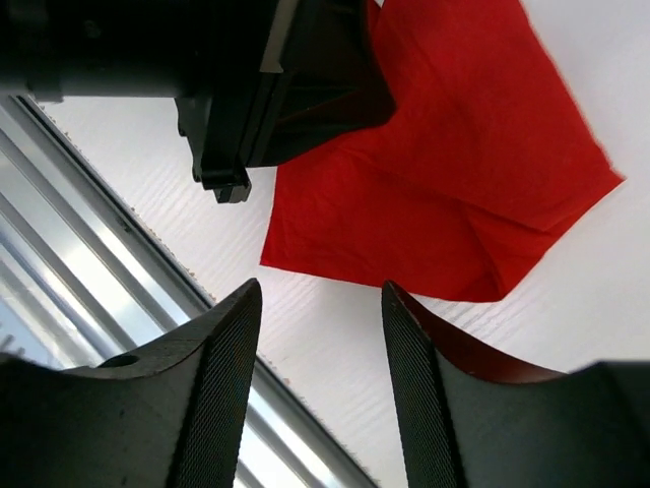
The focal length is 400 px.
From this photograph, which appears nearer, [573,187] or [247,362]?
[247,362]

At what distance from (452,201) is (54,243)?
23.2 centimetres

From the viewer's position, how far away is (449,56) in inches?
7.26

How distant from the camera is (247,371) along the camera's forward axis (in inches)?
4.68

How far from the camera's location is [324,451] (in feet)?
0.732

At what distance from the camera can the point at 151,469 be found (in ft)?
0.207

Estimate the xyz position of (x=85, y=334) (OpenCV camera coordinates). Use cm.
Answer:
(-14.8, 5.6, 24.2)

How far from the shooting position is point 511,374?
68 mm

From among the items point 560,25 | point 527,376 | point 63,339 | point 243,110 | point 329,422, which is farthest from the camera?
point 63,339

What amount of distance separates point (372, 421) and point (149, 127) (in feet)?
0.669

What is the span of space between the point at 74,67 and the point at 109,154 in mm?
154

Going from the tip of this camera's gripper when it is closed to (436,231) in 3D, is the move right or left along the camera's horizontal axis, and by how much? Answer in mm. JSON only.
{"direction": "right", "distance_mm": 57}

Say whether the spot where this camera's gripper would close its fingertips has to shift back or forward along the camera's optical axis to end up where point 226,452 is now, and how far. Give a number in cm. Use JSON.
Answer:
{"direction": "back", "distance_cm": 5.3}

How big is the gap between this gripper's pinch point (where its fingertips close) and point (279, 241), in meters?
0.066

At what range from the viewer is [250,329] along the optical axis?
0.403 feet

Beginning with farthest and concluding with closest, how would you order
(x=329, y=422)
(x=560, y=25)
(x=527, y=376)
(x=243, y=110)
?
1. (x=329, y=422)
2. (x=560, y=25)
3. (x=243, y=110)
4. (x=527, y=376)

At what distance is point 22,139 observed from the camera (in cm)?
23.4

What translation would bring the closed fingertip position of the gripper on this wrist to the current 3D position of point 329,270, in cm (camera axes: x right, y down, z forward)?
(0.4, -0.4, 5.8)

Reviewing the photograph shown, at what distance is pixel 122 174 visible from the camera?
0.227 meters

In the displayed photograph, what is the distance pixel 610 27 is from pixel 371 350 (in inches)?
7.36

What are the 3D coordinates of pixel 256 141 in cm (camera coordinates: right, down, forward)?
(-2.3, -3.3, 13.0)

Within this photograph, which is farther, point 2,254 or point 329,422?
point 2,254

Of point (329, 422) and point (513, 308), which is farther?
point (329, 422)

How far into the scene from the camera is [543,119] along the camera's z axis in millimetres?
180

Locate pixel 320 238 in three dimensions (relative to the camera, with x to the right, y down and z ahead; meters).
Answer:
(-0.003, -0.003, 0.206)

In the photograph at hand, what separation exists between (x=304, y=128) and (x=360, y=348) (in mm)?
118

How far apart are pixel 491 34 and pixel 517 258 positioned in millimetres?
104
